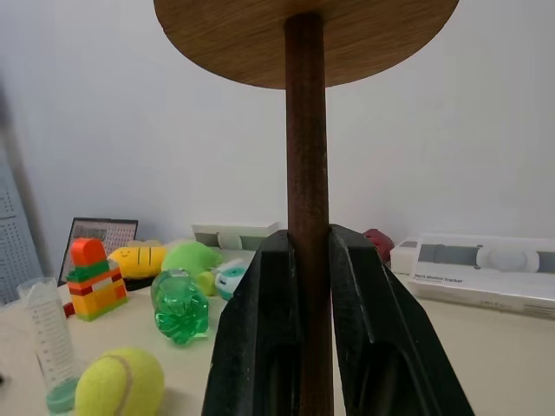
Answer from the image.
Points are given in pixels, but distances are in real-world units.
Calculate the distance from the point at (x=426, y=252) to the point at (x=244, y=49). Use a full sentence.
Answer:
The distance separating the point at (x=426, y=252) and the point at (x=244, y=49) is roughly 400mm.
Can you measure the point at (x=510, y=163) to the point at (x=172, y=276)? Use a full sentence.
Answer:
The distance of the point at (x=510, y=163) from the point at (x=172, y=276) is about 465mm.
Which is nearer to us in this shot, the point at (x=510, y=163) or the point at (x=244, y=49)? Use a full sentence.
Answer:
In the depth comparison of the point at (x=510, y=163) and the point at (x=244, y=49), the closer one is the point at (x=244, y=49).
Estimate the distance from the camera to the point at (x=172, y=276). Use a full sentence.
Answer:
Along the camera's viewing axis, the point at (x=172, y=276) is 425mm out.
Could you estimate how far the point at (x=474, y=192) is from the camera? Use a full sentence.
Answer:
The z-distance from the camera to the point at (x=474, y=192) is 481mm.
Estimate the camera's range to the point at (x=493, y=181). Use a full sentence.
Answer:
Relative to the camera, the point at (x=493, y=181) sits at a depth of 466mm.
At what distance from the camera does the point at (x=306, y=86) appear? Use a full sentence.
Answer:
From the lens, the point at (x=306, y=86) is about 100mm away.
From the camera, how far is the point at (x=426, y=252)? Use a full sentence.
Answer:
The estimated depth of the point at (x=426, y=252) from the camera is 443mm.
